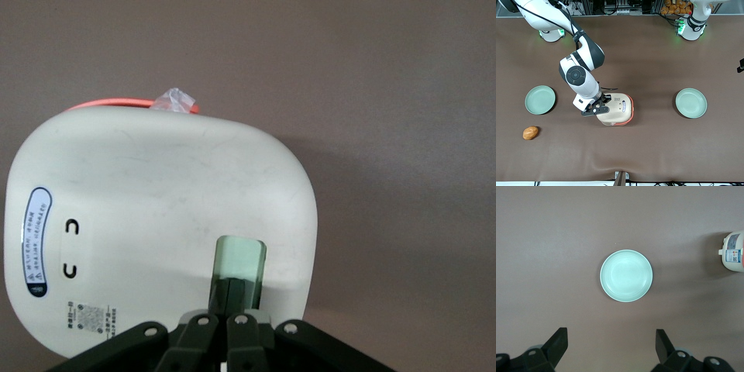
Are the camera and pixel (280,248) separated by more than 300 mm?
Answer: no
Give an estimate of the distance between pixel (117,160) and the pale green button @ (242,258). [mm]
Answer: about 82 mm
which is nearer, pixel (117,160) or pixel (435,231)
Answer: pixel (117,160)
